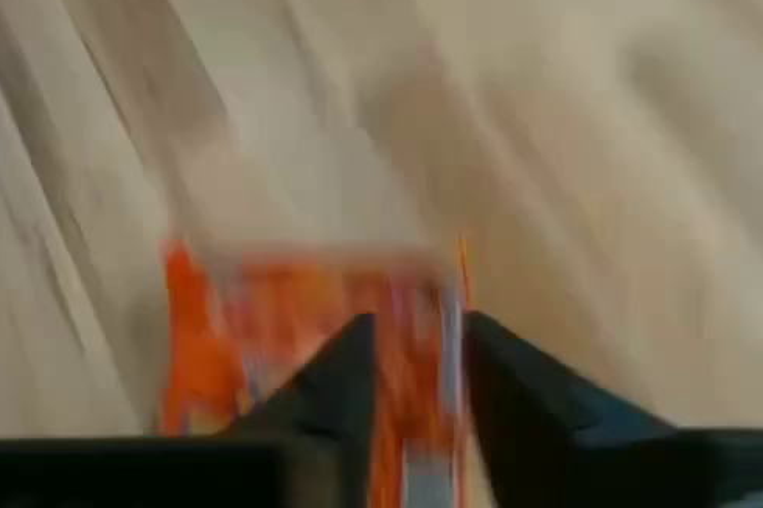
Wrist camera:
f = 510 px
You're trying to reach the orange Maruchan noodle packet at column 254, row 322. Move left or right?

left

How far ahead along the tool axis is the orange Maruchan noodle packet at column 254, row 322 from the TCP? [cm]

~4.2 centimeters

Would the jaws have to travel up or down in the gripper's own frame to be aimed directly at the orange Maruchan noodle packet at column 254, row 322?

down

